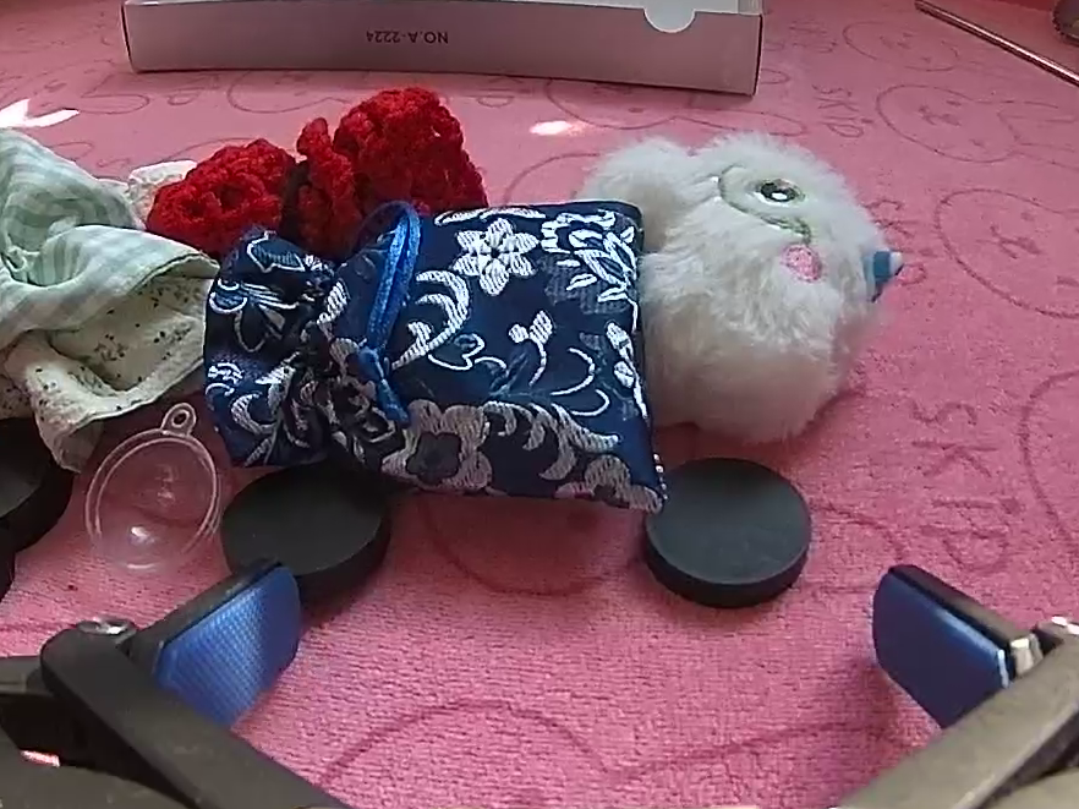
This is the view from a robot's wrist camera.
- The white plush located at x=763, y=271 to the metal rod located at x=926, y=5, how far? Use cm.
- It's about 39.8 cm.
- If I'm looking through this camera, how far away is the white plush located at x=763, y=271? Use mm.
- Approximately 185 mm.
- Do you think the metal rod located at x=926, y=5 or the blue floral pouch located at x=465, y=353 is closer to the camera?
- It's the blue floral pouch.
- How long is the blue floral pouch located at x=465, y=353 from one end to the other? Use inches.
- 3.4 in.
